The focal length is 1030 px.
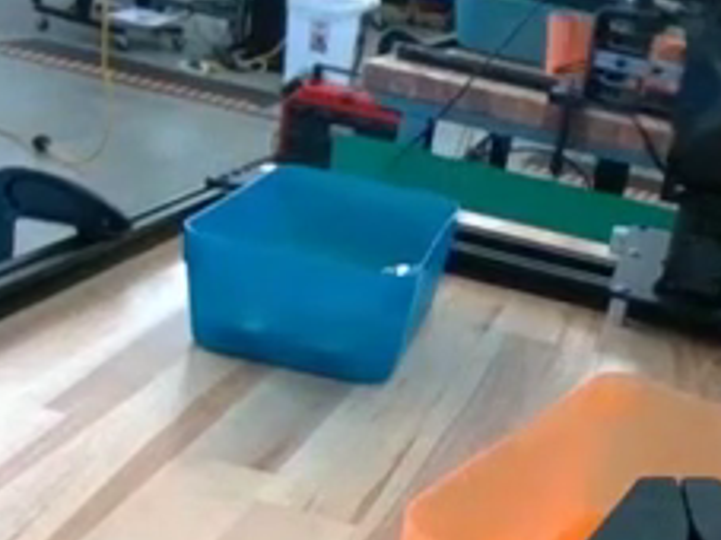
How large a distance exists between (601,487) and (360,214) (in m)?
0.330

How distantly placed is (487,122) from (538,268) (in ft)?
3.423

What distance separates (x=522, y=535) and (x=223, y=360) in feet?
0.726

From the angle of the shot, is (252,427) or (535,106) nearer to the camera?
(252,427)

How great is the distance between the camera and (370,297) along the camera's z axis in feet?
1.800

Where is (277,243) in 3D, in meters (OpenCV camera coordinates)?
(-0.051, -0.017, 0.720)

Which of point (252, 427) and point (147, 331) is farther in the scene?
point (147, 331)

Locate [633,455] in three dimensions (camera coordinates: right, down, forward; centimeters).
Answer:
(12.1, 8.2, 44.2)

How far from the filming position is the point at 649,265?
0.765 meters

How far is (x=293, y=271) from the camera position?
55.4 cm

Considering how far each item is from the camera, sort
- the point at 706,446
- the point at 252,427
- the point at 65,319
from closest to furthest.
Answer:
the point at 706,446 < the point at 252,427 < the point at 65,319

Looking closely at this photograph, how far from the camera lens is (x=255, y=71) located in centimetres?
521.2

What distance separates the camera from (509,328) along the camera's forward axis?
685 millimetres

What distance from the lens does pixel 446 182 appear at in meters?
1.782

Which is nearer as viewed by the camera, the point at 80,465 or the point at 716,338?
the point at 80,465

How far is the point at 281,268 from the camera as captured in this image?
21.87 inches

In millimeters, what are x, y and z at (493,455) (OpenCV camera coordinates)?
(49, 68, 376)

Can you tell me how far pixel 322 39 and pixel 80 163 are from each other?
149.8cm

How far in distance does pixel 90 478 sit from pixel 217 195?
1.283ft

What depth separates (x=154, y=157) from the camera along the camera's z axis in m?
4.096

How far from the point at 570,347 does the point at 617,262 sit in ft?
0.436

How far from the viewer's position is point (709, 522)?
0.086 meters

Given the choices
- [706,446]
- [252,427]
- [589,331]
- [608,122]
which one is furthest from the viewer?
[608,122]
